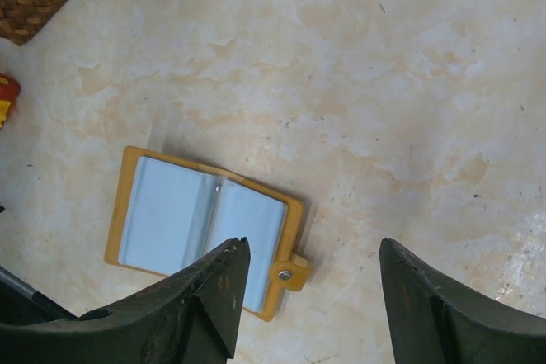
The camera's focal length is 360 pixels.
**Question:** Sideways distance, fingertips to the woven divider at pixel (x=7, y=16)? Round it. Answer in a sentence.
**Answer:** The lateral move that lines the hand up with the woven divider at pixel (x=7, y=16) is 0.28 metres left.

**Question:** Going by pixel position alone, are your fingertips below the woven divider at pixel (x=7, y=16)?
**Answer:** Yep.

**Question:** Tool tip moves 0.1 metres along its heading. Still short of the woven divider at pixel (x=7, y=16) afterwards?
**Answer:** yep

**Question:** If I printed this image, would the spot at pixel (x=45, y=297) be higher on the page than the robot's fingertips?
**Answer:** Nope.

